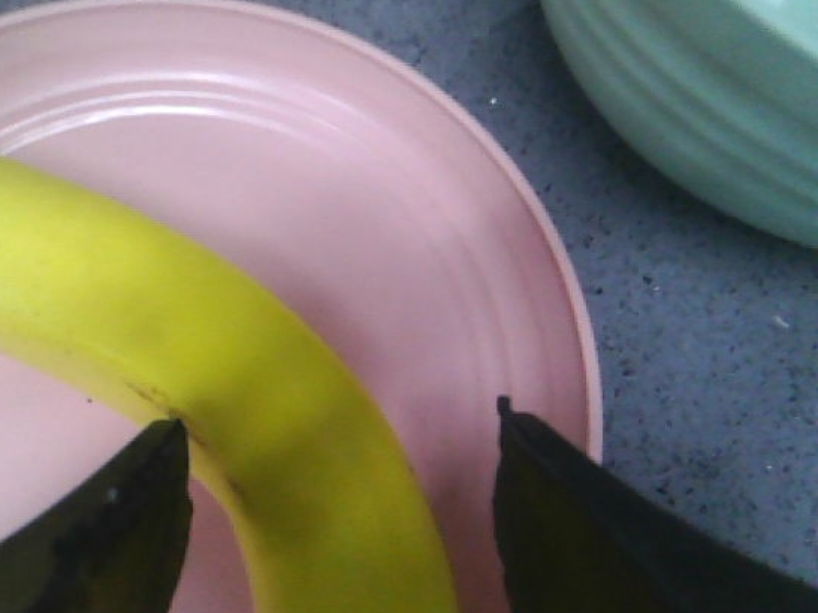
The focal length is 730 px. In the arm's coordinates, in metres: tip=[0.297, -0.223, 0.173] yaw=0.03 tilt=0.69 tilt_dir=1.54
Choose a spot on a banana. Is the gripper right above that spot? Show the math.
Banana: pixel (207, 399)
Spot straight below the gripper: (330, 509)
Offset right in the image ~ -0.023 m
Offset up in the image ~ 0.018 m
Image right, in the arm's axes = (cos(yaw), sin(yaw)) = (cos(0.03), sin(0.03)) = (1.000, 0.030)
Image up, in the arm's axes = (-sin(yaw), cos(yaw)) = (-0.030, 1.000)
Move = offset right * image right + offset up * image up = -0.023 * (1.000, 0.030) + 0.018 * (-0.030, 1.000) = (-0.024, 0.017) m
Goal = tip + move = (0.297, -0.223) + (-0.024, 0.017) = (0.273, -0.206) m
Length of the move = sqrt((-0.024)**2 + 0.017**2) = 0.029 m
Lined up (within 0.02 m)? 0.029 >= 0.02, so no
